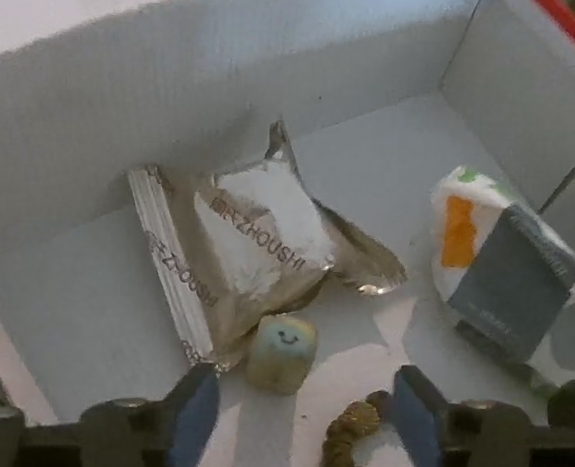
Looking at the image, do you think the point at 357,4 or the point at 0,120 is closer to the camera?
the point at 0,120

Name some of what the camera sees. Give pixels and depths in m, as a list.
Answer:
- silver foil packet (244, 257): 0.238 m

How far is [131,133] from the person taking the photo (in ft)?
0.778

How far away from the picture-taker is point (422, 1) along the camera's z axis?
0.882 feet

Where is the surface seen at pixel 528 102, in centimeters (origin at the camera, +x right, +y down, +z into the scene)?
(12.7, -7.0, 28.8)

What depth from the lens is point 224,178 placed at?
24.0 cm

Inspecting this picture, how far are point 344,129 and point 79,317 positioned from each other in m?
0.170

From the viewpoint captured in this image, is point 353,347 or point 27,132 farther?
point 353,347

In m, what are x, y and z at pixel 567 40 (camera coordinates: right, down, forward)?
(0.133, -0.093, 0.248)

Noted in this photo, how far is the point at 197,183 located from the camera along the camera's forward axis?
243mm

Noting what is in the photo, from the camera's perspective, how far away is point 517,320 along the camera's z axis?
23.8 centimetres

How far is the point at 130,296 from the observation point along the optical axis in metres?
0.251

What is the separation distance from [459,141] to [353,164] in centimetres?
7.1

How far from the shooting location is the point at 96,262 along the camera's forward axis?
0.256 m

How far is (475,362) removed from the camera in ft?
0.856

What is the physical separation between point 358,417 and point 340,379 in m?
0.023

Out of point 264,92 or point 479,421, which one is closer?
point 479,421

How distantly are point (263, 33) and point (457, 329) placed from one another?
0.160m
